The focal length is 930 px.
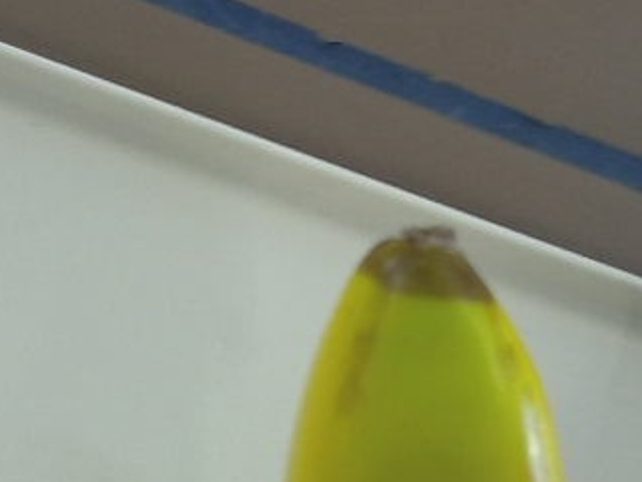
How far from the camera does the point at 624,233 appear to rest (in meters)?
0.260

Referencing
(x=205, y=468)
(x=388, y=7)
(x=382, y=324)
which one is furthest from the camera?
(x=388, y=7)

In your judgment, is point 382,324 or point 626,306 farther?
point 626,306

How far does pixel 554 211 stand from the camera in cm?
25.8

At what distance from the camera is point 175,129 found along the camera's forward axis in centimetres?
24.2

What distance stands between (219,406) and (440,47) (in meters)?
0.115

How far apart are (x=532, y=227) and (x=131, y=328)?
0.364 ft

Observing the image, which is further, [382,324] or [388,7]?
[388,7]

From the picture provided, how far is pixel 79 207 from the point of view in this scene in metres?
0.240

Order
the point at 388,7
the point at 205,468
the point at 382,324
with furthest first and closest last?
the point at 388,7
the point at 205,468
the point at 382,324

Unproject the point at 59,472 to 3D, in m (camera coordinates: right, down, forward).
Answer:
(-0.064, 0.057, 0.232)

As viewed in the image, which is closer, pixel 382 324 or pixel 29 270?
pixel 382 324

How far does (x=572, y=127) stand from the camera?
262 mm

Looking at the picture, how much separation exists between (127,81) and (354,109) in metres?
0.061

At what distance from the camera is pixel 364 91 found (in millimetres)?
256

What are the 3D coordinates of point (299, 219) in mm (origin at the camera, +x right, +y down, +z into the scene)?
(-6, -6, 247)

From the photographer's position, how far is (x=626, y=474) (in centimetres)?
25.0

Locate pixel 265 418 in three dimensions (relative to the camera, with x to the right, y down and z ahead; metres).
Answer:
(-0.014, 0.045, 0.240)

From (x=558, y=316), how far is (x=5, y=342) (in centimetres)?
14.4

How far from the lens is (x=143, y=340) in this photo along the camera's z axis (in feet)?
0.782

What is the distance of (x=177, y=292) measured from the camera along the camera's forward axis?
0.790ft

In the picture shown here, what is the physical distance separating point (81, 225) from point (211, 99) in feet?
0.157

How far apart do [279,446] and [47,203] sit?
0.281 feet
